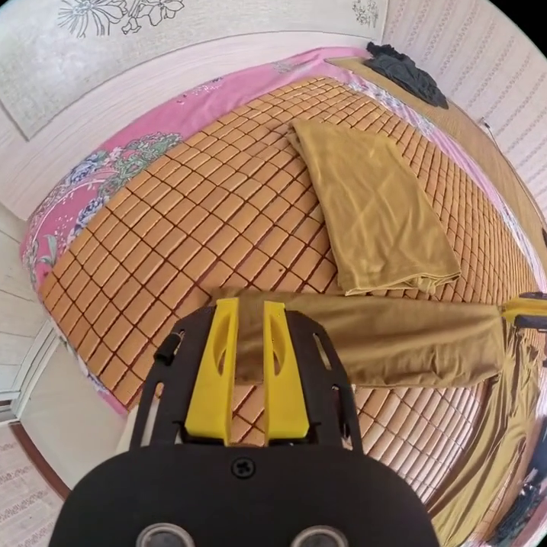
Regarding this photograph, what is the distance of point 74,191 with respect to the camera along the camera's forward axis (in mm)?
261

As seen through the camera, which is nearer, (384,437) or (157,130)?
(384,437)

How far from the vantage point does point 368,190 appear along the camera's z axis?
0.316 metres

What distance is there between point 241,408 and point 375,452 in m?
0.188

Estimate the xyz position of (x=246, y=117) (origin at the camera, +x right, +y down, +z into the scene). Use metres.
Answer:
(-0.045, -0.305, 0.357)

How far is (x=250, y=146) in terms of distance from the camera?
0.330 metres

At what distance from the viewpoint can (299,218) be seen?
0.288 meters

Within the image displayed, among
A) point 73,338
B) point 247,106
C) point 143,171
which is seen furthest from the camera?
point 247,106

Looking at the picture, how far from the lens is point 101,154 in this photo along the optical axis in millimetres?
294

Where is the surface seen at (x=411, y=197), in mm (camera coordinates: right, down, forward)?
(247, -139, 332)

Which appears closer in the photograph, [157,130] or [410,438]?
[410,438]

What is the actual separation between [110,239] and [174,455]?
294 mm

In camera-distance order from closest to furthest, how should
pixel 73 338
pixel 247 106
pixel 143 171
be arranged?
1. pixel 73 338
2. pixel 143 171
3. pixel 247 106

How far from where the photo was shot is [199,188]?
11.15 inches

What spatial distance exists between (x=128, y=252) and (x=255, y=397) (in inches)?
9.26

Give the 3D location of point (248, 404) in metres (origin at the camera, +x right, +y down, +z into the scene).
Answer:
(-0.025, 0.139, 0.200)

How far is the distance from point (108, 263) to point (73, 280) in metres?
0.063

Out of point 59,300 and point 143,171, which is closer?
point 59,300

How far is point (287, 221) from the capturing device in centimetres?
28.4

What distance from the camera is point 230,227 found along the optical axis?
0.268 metres

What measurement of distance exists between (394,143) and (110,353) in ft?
2.038

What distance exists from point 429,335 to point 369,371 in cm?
11.2

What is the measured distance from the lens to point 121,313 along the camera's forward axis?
0.691 ft
